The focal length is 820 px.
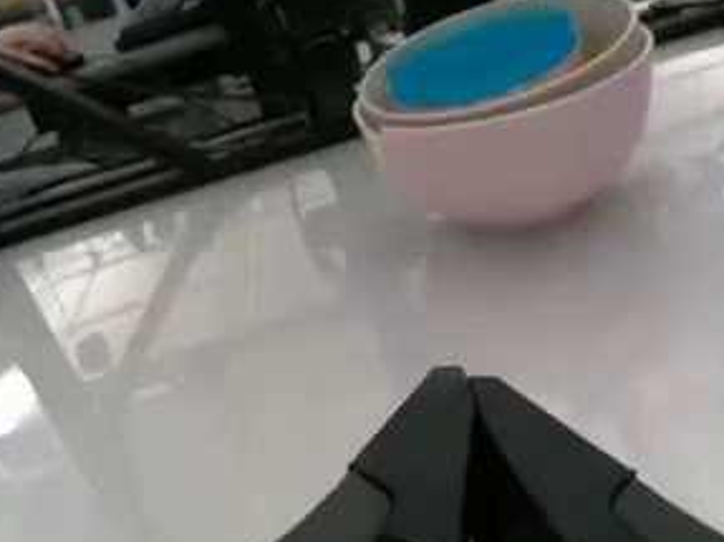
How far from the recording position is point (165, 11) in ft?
2.82

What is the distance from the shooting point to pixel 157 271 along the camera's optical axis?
0.59 meters

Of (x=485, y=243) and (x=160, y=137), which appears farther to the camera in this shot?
(x=160, y=137)

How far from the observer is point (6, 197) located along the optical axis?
0.78 metres

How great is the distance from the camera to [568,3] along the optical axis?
50.8cm

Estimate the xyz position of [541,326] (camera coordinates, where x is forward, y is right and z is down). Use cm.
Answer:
(39.9, 8.8, 2.7)

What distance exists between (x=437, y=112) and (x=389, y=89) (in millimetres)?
90

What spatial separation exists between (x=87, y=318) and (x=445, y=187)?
0.27 meters

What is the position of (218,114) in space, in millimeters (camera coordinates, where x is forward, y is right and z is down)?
(813, -142, -155)

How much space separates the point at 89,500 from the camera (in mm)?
383

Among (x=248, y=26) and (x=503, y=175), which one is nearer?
(x=503, y=175)

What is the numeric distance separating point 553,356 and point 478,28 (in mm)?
261

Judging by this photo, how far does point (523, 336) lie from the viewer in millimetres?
394

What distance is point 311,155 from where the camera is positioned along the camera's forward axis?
0.72 m

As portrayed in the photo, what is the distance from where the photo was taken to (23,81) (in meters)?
0.70

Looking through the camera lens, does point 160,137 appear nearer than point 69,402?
No

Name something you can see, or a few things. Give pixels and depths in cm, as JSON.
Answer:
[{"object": "pale pink bowl", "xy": [500, 149], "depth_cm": 42.5}]

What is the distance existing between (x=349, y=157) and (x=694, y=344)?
38.9 centimetres
